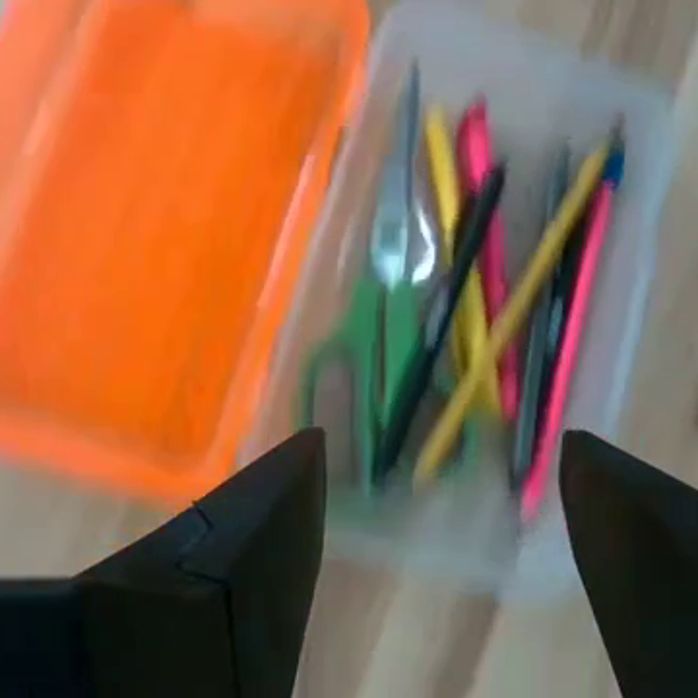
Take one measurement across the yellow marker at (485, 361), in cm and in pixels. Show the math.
Actual span ≈ 17.7 cm
Endpoints: (415, 485), (605, 149)
Span in the image = √((605 - 415)² + (485 - 149)²) = 386 px
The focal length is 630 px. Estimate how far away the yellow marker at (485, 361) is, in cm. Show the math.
Distance = focal length · actual span / span in the image = 630 · 17.7 / 386 = 28.9 cm
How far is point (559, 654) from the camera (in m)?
0.268
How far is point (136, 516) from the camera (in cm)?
25.4
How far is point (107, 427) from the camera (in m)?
0.252
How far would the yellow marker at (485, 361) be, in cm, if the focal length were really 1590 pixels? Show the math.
Distance = focal length · actual span / span in the image = 1590 · 17.7 / 386 = 72.9 cm
